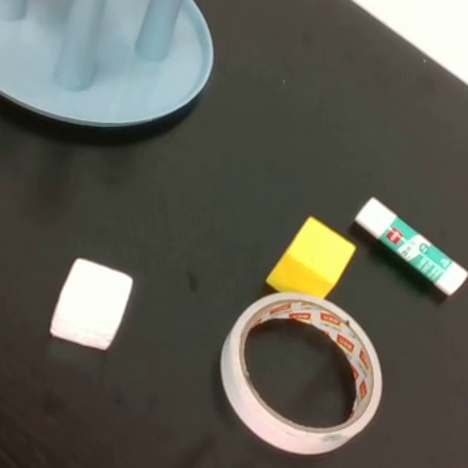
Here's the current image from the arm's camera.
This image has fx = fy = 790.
Is the claim 'the white cube at [93, 298] is not on the left side of the photo' correct?
Answer:
No.
If the image were rotated a full 360 degrees, which side would the white cube at [93, 298] be on, right or left?
Answer:
Left.
If a camera's view just spans the white cube at [93, 298], would the tape roll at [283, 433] at that same distance fit inside it too?
Answer:
No.
Would it be a mistake to say the yellow cube at [314, 260] is bigger than the tape roll?
Answer:
Yes.
